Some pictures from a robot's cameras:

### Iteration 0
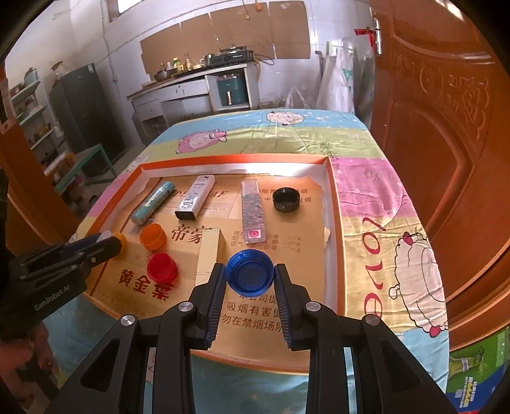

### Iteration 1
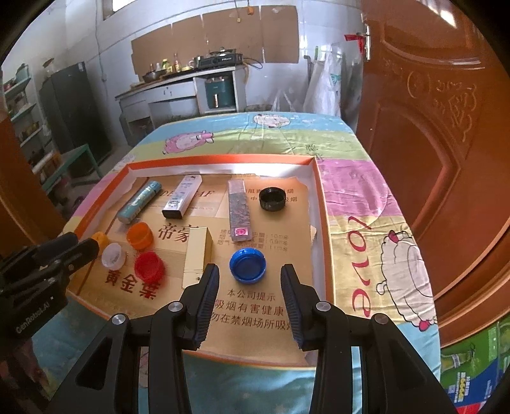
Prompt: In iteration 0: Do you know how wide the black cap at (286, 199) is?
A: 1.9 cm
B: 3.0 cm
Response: B: 3.0 cm

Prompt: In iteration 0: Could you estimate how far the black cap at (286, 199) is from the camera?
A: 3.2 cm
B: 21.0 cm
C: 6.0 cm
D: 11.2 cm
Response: B: 21.0 cm

